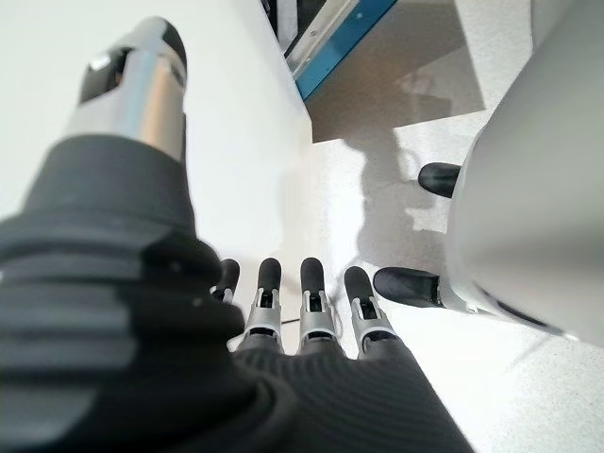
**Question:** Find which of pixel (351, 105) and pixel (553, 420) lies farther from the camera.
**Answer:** pixel (351, 105)

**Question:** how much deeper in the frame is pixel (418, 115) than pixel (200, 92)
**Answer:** 46.3 centimeters

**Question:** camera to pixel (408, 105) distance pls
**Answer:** 72.3 centimeters

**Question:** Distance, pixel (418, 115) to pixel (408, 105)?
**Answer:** 3.7 centimeters

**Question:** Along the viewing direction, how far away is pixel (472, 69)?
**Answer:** 71.4 centimeters

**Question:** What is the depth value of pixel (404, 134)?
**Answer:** 70.3 centimeters

